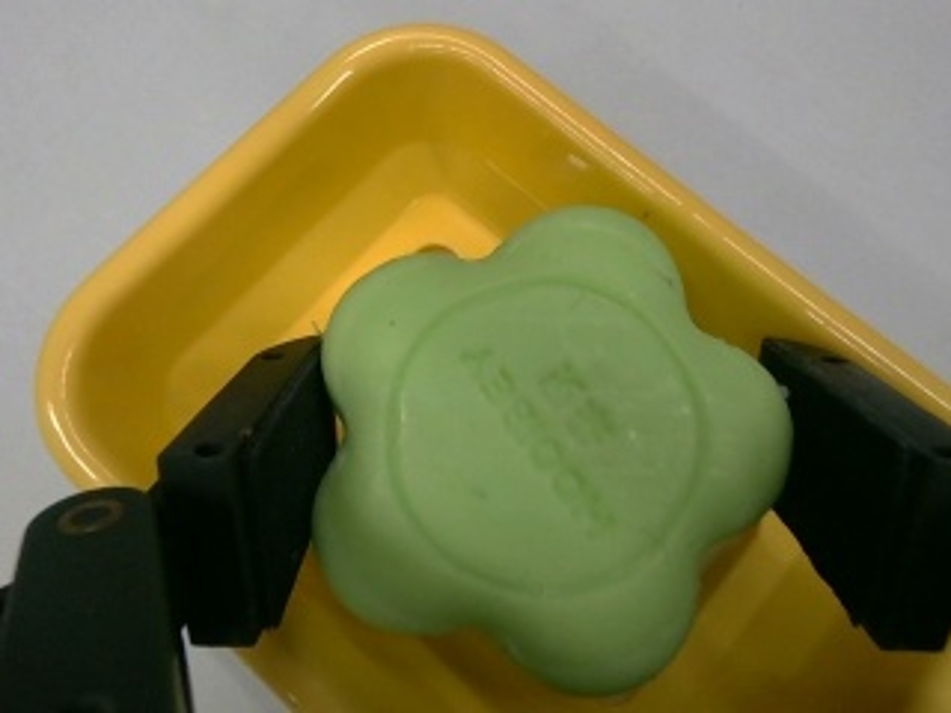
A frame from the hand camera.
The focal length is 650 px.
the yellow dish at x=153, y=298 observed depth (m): 0.099
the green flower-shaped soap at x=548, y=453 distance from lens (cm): 6.7
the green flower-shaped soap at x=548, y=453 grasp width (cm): 5.3
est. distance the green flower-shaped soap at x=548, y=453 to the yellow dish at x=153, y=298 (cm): 6.9
